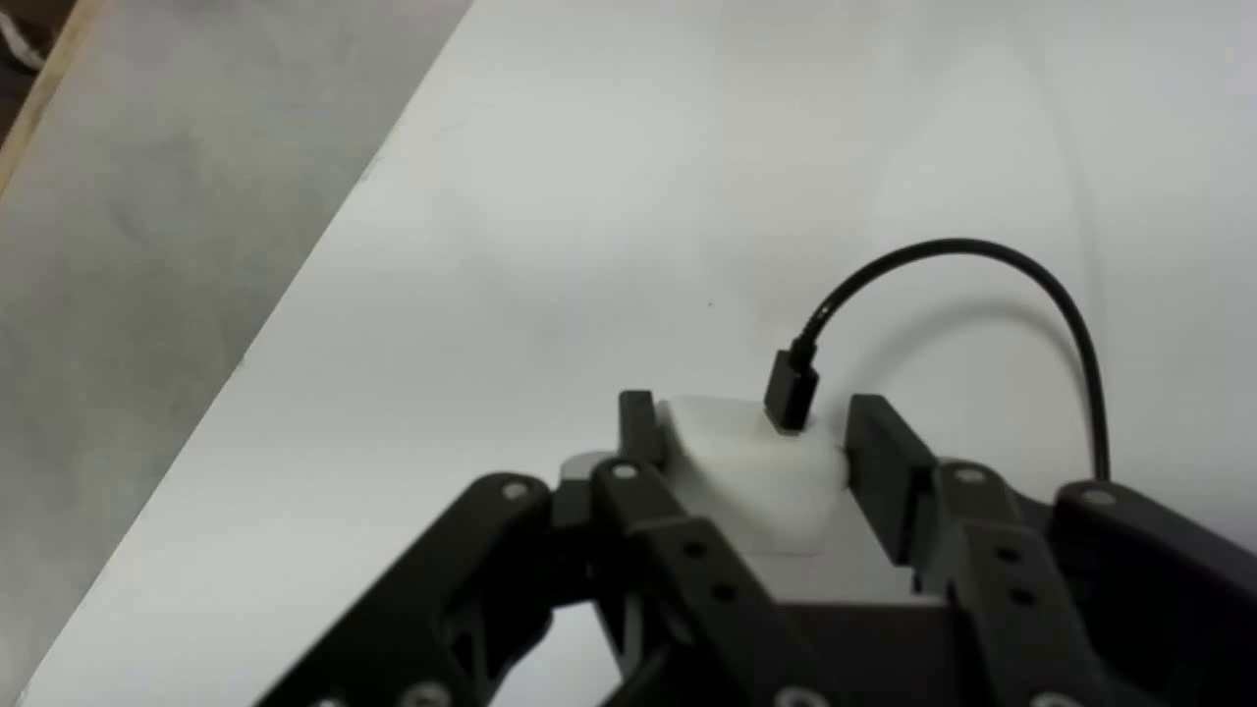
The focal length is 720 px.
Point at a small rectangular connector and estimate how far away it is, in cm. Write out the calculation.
Location: (796, 396)
Opposite edges: (779, 428), (797, 367)
Apparent size = sqrt((797 - 779)**2 + (428 - 367)**2) = 64 px
Actual size ~ 1.5 cm
Depth = focal length * actual size / apparent size = 720 * 1.5 / 64 = 16.9 cm
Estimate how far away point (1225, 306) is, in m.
0.22
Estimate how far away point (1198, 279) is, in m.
0.22
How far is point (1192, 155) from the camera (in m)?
0.21
